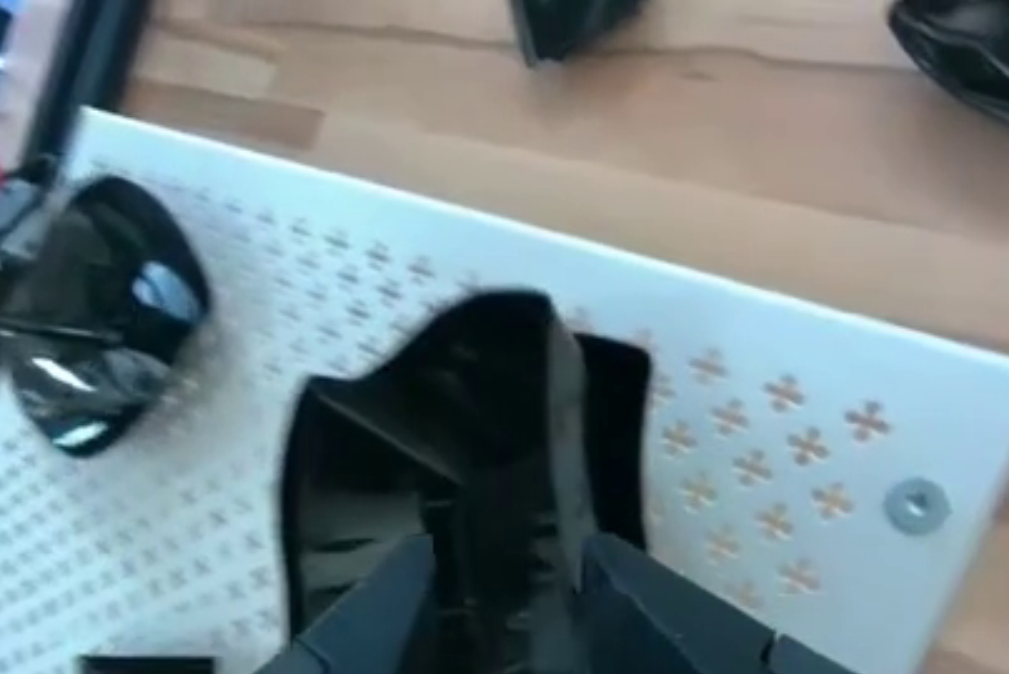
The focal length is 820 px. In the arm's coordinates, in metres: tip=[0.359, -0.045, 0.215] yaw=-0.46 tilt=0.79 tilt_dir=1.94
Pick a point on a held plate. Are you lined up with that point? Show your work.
Held plate: at (504, 494)
Where the gripper would land if lowered vertically: (855, 562)
Offset right in the picture ≈ -0.025 m
Offset up in the picture ≈ 0.014 m
Picture right, in the arm's axes = (cos(yaw), sin(yaw)) = (cos(-0.46), sin(-0.46)) = (0.896, -0.444)
Picture up, in the arm's axes = (-sin(yaw), cos(yaw)) = (0.444, 0.896)
Move = offset right * picture right + offset up * picture up = -0.025 * (0.896, -0.444) + 0.014 * (0.444, 0.896) = (-0.016, 0.024) m
New position = tip + move = (0.359, -0.045) + (-0.016, 0.024) = (0.343, -0.021) m
Length of the move = sqrt((-0.016)^2 + 0.024^2) = 0.029 m
Lined up (within 0.02 m)? 0.029 >= 0.02, so no
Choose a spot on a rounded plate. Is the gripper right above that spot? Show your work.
Rounded plate: at (108, 319)
Where the gripper would land if lowered vertically: (855, 562)
Offset right in the picture ≈ -0.169 m
Offset up in the picture ≈ 0.073 m
Picture right, in the arm's axes = (cos(yaw), sin(yaw)) = (cos(-0.46), sin(-0.46)) = (0.896, -0.444)
Picture up, in the arm's axes = (-sin(yaw), cos(yaw)) = (0.444, 0.896)
Move = offset right * picture right + offset up * picture up = -0.169 * (0.896, -0.444) + 0.073 * (0.444, 0.896) = (-0.119, 0.140) m
New position = tip + move = (0.359, -0.045) + (-0.119, 0.140) = (0.240, 0.095) m
Length of the move = sqrt((-0.119)^2 + 0.140^2) = 0.184 m
Lined up (within 0.02 m)? 0.184 >= 0.02, so no
